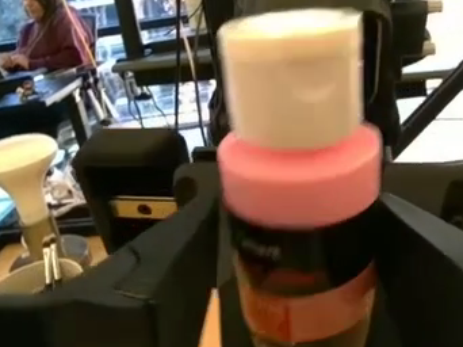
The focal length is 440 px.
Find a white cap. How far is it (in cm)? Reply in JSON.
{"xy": [290, 50], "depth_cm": 7.6}
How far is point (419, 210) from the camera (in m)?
0.093
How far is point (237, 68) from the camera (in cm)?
8.3
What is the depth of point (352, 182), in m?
0.084
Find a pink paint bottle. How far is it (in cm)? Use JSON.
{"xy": [298, 152], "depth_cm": 8.5}
